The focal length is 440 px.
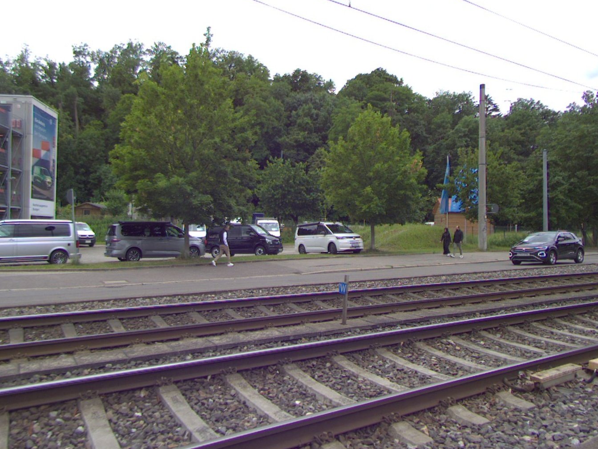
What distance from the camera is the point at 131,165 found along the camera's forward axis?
1803 cm

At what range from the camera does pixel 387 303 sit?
26.4ft

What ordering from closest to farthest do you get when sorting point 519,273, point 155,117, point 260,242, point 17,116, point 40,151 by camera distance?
point 519,273 < point 155,117 < point 260,242 < point 17,116 < point 40,151

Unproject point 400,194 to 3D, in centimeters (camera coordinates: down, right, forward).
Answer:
(-167, 582, 2577)

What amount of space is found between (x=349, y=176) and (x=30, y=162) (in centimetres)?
2536

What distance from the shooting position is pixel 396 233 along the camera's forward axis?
34.3 metres

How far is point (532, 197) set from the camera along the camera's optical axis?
3819 centimetres

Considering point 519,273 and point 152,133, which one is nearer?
point 519,273

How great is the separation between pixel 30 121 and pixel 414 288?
34010 millimetres

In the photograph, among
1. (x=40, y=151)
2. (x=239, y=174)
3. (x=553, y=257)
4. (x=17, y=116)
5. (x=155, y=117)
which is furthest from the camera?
(x=40, y=151)

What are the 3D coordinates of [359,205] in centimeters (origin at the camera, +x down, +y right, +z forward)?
(-105, 336, 2500)

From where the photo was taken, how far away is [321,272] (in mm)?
15871

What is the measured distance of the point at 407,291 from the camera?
33.6ft

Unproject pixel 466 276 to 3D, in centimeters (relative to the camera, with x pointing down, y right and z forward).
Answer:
(143, 478, 1298)

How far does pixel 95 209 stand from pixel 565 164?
1781 inches

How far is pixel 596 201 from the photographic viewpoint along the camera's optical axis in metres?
40.9

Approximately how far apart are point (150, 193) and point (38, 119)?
24.0 m

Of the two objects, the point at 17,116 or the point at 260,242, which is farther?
the point at 17,116

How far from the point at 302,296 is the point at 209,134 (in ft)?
38.3

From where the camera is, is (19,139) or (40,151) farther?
(40,151)

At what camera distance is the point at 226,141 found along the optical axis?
19.5 metres

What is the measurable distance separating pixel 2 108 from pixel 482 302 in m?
34.0

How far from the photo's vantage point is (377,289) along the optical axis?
997cm
